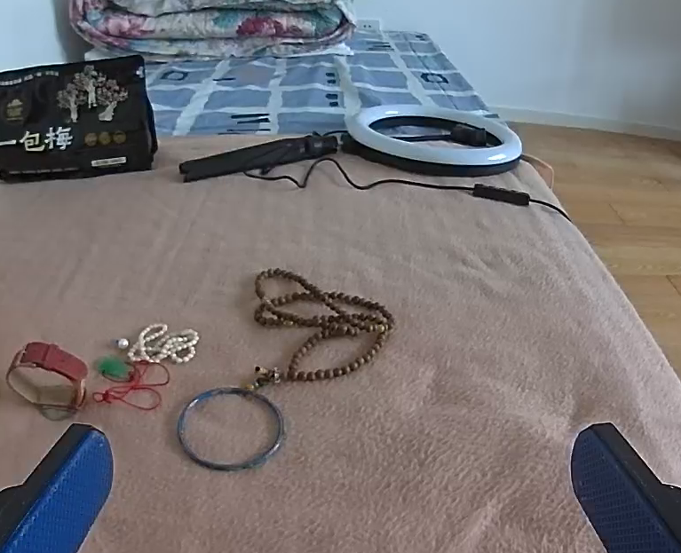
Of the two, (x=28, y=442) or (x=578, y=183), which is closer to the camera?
(x=28, y=442)

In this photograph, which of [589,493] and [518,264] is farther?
[518,264]

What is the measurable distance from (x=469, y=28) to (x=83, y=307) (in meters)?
1.606

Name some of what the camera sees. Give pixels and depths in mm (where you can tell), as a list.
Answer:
- green charm [128, 385]: 370 mm
- red-strap watch [50, 376]
- pearl strand [168, 343]
- blue bangle [230, 427]
- brown bead necklace [323, 325]

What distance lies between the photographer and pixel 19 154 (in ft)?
2.059

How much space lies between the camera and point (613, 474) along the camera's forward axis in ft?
0.293

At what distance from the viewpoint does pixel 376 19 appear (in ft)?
5.330

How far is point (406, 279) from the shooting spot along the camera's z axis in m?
0.486

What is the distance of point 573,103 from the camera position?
178.8 centimetres

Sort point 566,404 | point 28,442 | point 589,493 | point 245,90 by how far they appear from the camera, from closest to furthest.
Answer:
point 589,493, point 28,442, point 566,404, point 245,90

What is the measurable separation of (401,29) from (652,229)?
3.265 ft

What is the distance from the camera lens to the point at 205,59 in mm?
1238

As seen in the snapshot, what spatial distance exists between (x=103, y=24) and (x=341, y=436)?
1.227 metres

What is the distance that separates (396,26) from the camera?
164.1 cm

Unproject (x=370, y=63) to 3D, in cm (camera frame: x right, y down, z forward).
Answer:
(7.2, -51.2, 124.8)

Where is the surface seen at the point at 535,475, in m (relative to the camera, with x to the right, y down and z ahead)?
(0.123, 0.126, 0.315)

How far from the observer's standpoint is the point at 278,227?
1.838 feet

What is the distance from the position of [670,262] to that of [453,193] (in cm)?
81.4
